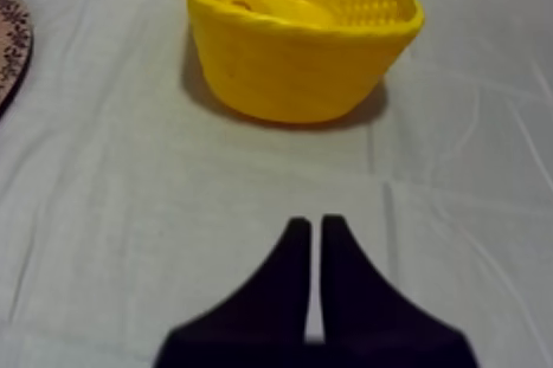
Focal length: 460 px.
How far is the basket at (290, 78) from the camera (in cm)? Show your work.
Actual size: about 16.3 cm
Edges: (190, 23), (423, 23)
Size in pixels = 423 - 190 = 233 px
Distance from the camera = focal length * actual size / size in pixels = 460 * 16.3 / 233 = 32.2 cm
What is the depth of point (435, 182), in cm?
36.9
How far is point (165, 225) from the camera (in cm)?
27.5
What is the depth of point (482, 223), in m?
0.35
